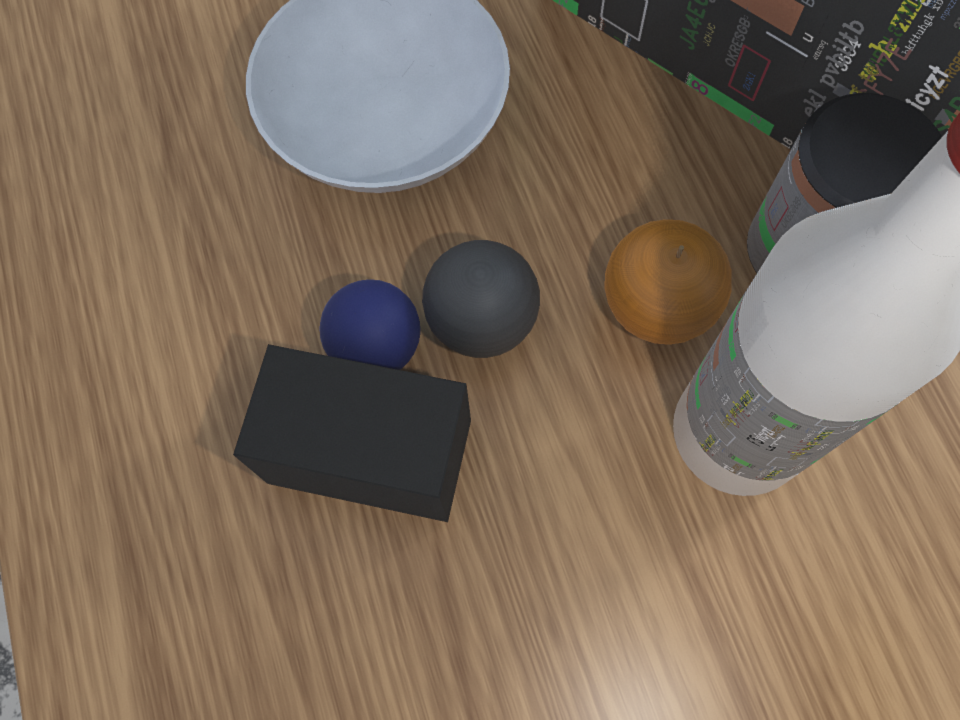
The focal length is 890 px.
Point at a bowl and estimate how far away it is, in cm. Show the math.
Location: (377, 88)
Endpoints: (247, 96), (505, 96)
Size in the image = 505 - 247 = 258 px
Physical size ~ 15.6 cm
Distance = focal length * physical size / size in the image = 890 * 15.6 / 258 = 53.8 cm
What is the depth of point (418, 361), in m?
0.53
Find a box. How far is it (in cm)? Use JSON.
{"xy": [356, 432], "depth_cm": 43.9}
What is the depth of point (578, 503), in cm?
49.5
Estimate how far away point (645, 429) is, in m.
0.51
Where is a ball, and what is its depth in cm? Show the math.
Location: (481, 298)
Endpoints: (422, 299), (539, 299)
Size in the image = 539 - 422 = 117 px
Physical size ~ 6.4 cm
Distance = focal length * physical size / size in the image = 890 * 6.4 / 117 = 48.7 cm
